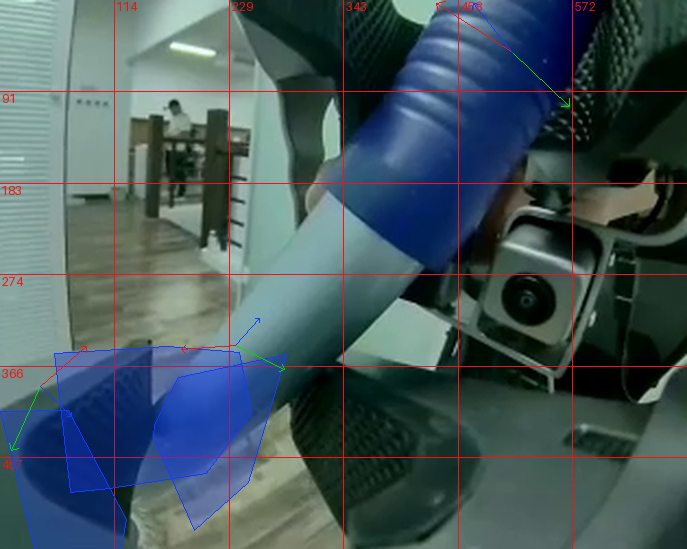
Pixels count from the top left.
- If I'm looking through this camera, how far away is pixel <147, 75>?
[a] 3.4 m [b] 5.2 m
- a
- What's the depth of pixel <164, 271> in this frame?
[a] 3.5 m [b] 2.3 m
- b
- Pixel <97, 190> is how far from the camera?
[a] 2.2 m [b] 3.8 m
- b
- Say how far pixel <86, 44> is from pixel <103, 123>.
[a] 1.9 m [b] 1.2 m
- b
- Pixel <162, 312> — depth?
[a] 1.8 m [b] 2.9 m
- a
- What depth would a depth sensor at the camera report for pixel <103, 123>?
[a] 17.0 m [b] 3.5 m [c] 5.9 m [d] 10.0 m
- b
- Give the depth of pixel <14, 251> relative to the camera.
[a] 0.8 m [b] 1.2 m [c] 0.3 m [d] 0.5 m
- a
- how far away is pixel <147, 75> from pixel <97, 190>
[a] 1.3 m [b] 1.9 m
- b
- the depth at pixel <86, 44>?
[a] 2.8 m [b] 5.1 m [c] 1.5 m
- a
